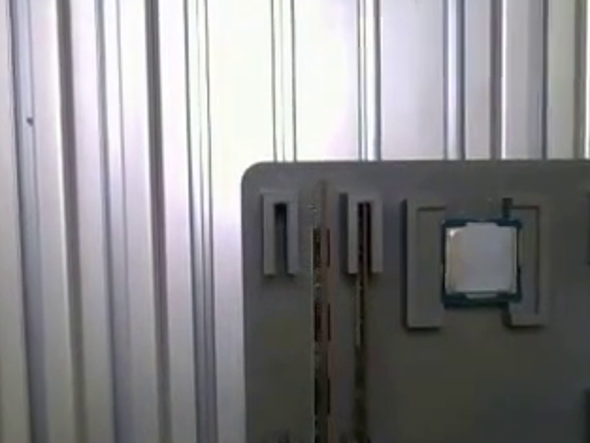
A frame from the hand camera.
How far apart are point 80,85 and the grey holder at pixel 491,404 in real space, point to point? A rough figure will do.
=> They're about 9in apart.
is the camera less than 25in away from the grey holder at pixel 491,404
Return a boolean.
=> true
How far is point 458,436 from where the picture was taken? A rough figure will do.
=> About 13in.
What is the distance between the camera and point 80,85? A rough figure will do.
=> That's 13in.
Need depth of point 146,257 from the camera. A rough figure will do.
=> It's about 13in away.
